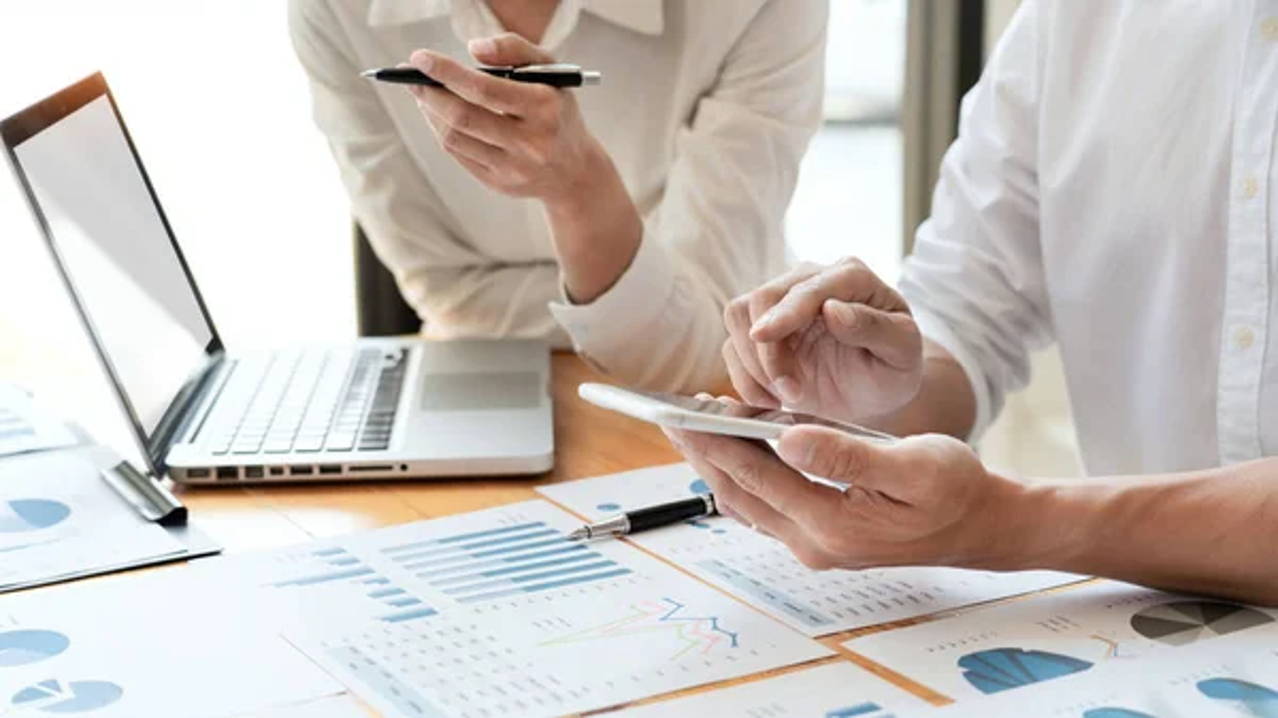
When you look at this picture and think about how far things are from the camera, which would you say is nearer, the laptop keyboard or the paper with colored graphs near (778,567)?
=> The paper with colored graphs is nearer.
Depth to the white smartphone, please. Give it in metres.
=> Approximately 1.15 m.
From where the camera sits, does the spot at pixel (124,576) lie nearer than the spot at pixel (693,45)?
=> Yep
